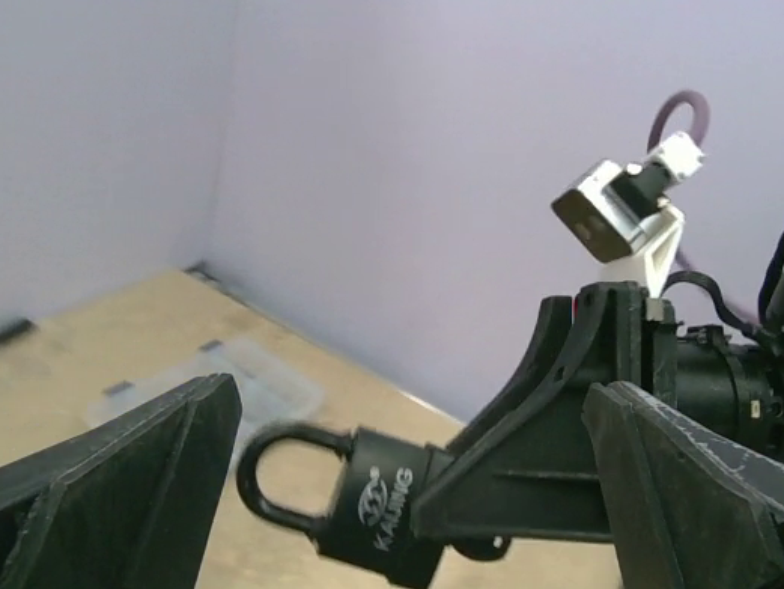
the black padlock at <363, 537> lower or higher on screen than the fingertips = lower
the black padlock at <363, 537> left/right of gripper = left
